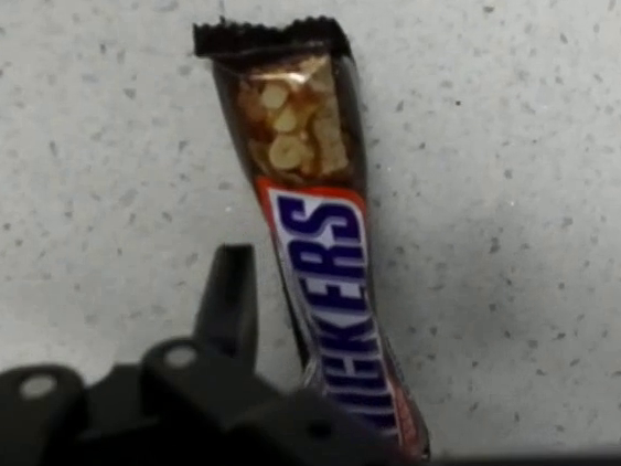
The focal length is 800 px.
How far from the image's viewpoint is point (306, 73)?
0.173 meters

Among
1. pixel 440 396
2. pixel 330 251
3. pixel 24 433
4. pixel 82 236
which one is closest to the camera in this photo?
pixel 24 433

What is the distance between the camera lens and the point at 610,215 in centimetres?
21.6

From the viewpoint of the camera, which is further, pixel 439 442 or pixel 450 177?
pixel 439 442

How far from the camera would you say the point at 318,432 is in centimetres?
9.3

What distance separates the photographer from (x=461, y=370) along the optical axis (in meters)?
0.227

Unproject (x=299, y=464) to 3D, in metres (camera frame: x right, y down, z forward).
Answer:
(-0.001, 0.024, 0.086)

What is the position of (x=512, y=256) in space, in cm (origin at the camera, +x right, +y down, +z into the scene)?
(5.4, 0.6, 21.7)

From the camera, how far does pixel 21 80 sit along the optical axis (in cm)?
18.9

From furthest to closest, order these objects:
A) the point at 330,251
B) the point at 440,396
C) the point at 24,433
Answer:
1. the point at 440,396
2. the point at 330,251
3. the point at 24,433

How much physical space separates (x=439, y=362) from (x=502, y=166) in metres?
0.058

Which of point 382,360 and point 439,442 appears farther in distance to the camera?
point 439,442

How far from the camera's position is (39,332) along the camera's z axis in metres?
0.210

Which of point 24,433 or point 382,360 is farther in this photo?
point 382,360

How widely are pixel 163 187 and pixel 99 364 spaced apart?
5.2 cm

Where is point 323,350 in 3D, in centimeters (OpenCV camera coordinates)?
(0.3, 2.7, 18.6)

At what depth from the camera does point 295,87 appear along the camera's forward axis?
17.3 centimetres

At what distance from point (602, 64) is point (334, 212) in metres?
0.082

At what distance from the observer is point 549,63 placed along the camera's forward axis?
0.200 m

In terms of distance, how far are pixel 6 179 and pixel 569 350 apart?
0.516 feet

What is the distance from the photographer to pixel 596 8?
197 mm

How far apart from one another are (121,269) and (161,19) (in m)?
0.064
